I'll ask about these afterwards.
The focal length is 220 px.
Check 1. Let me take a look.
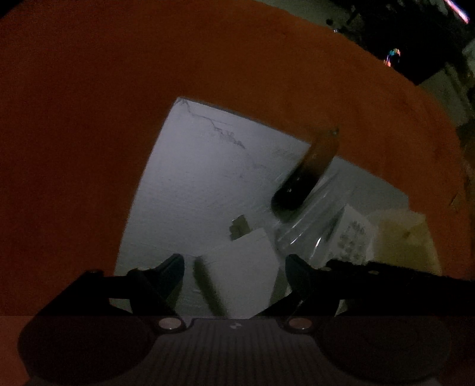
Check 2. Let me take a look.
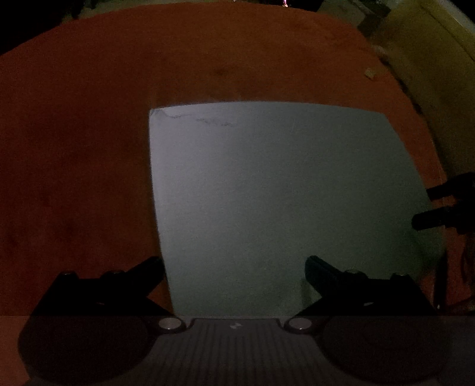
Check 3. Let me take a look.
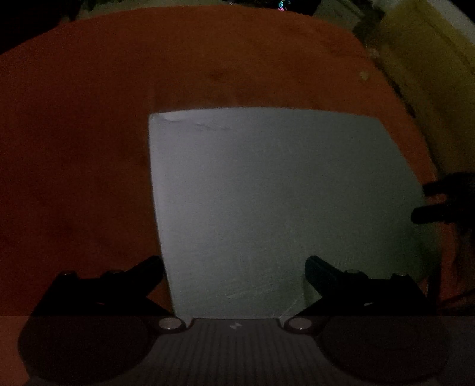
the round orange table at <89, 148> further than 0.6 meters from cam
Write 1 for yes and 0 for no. 0
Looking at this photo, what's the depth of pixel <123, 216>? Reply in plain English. Close to 0.240 meters.
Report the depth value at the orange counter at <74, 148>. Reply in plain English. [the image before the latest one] Approximately 0.262 meters.
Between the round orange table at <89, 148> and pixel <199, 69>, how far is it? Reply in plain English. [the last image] I'd say 0.228 meters.
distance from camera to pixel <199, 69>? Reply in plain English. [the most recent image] Close to 0.334 meters.
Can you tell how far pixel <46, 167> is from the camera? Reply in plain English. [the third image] Pixel <46, 167> sits about 0.225 meters away.
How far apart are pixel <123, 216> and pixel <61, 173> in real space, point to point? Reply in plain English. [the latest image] Looks like 0.119 meters.
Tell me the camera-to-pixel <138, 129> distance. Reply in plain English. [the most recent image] It's about 0.275 meters away.
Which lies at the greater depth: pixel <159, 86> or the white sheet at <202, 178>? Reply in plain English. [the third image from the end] Pixel <159, 86> is the more distant one.
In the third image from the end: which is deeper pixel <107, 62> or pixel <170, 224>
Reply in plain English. I'd go with pixel <107, 62>.
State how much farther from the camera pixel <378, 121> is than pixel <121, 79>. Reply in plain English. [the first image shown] About 0.106 meters further away.
